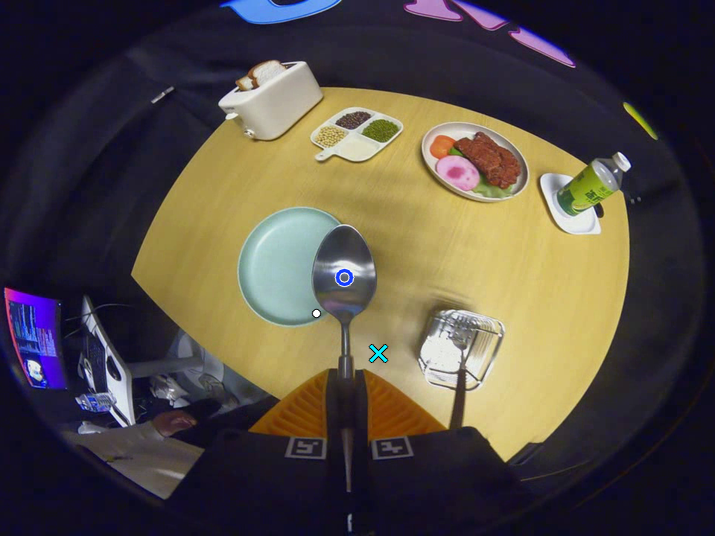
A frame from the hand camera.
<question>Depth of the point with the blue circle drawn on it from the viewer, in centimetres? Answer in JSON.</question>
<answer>{"answer_cm": 14.2}</answer>
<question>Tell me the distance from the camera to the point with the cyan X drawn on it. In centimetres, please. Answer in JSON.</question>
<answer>{"answer_cm": 33.9}</answer>
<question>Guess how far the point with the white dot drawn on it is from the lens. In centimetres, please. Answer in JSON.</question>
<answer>{"answer_cm": 35.6}</answer>
